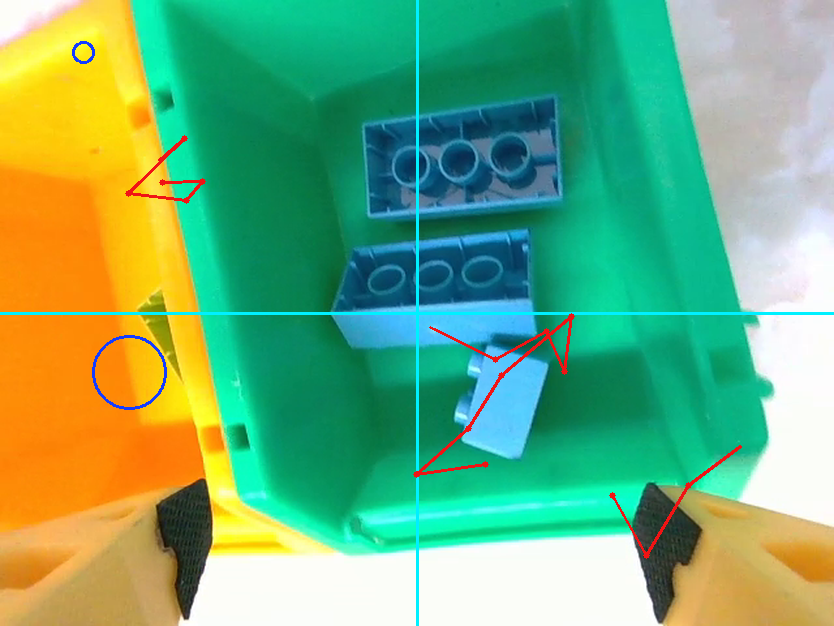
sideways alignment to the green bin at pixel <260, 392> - 41 mm left
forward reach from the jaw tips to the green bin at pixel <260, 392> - 44 mm
